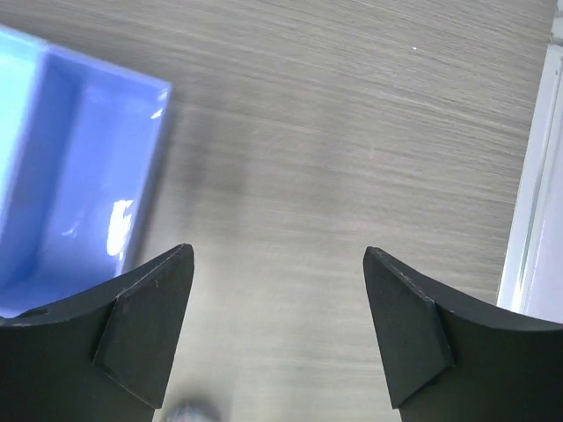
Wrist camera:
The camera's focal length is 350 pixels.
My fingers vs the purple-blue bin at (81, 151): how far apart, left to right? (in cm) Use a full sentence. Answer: In the left-right direction, the purple-blue bin is displaced from the claw by 15.6 centimetres left.
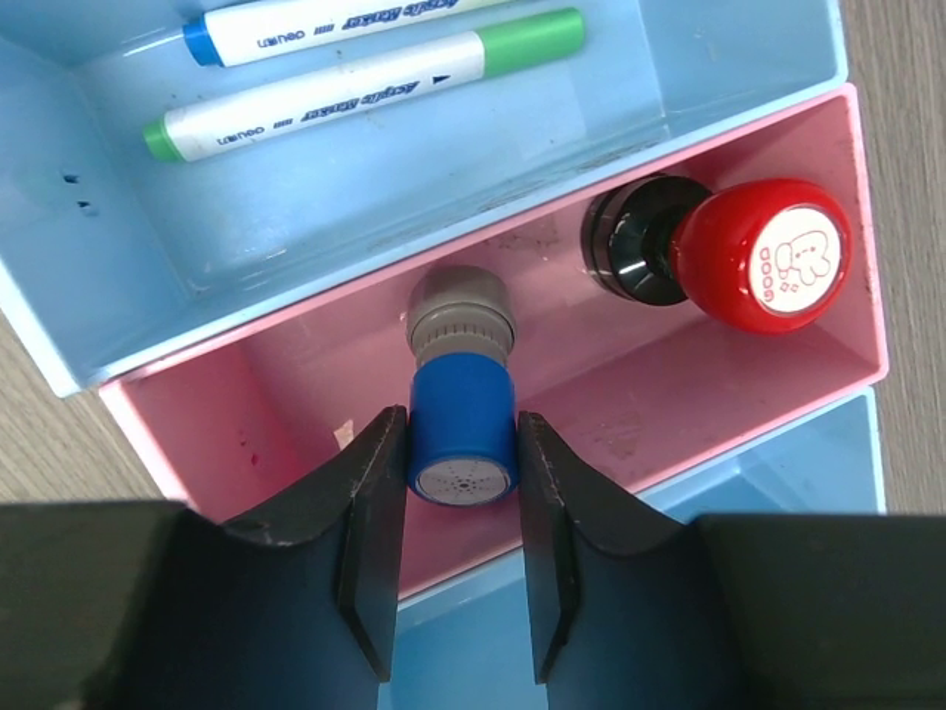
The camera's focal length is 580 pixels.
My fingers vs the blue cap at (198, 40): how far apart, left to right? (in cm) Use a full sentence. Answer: In the left-right direction, the blue cap at (198, 40) is displaced from the claw by 6.7 centimetres left.
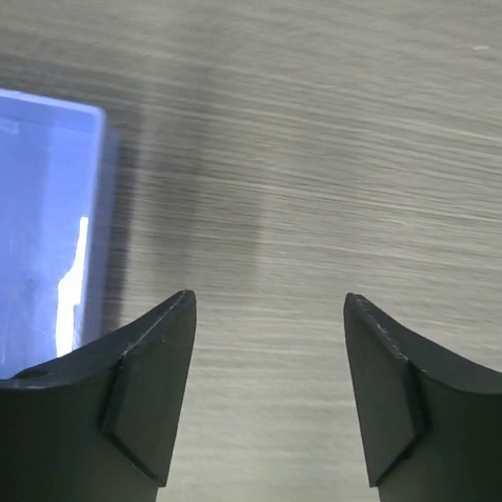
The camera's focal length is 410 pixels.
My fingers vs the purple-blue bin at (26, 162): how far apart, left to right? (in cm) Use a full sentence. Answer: In the left-right direction, the purple-blue bin is displaced from the claw by 11.9 centimetres left.
